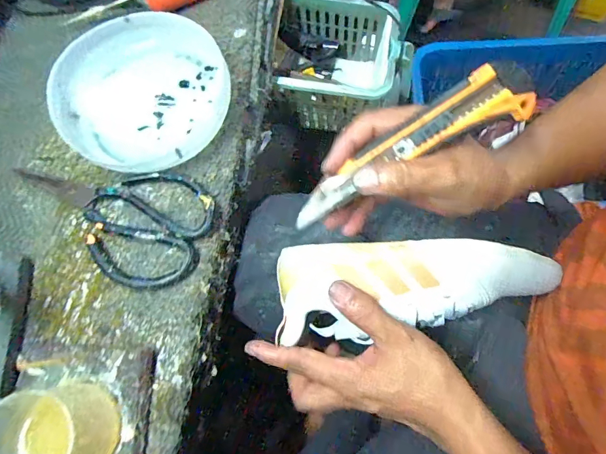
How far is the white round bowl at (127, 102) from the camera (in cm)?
35.8
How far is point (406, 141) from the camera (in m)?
0.256
